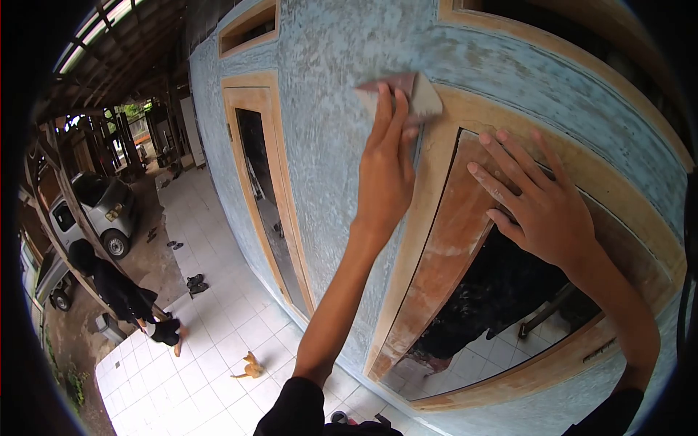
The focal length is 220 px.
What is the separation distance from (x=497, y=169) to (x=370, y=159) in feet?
0.466

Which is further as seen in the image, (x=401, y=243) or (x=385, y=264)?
(x=385, y=264)

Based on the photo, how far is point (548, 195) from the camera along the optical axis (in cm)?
15.5

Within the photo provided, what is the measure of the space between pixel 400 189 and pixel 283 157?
1.298ft

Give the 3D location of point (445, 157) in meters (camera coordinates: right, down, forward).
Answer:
(0.102, -0.079, 0.250)

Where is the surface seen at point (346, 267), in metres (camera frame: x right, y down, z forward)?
(-0.018, 0.054, 0.272)

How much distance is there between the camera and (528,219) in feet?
0.575

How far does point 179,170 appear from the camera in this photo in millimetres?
4443

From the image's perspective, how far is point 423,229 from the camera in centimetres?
33.1

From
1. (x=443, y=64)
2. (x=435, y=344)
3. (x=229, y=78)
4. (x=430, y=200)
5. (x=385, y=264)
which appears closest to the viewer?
(x=443, y=64)

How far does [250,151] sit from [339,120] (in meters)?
0.521

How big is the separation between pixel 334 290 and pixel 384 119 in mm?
221

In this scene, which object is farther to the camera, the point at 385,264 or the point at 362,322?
the point at 362,322

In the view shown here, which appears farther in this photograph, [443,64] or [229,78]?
[229,78]

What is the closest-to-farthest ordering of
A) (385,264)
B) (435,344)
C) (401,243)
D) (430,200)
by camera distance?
1. (430,200)
2. (401,243)
3. (385,264)
4. (435,344)

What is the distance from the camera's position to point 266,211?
33.78 inches

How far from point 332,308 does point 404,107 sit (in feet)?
0.864

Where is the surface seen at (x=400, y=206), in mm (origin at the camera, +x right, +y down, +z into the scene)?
(43, -18, 245)

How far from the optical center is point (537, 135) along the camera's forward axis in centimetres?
15.5

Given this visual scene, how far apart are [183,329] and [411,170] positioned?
2.719 m

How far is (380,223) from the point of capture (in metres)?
0.250

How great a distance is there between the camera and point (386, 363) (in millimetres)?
805

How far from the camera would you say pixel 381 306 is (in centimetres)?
55.0
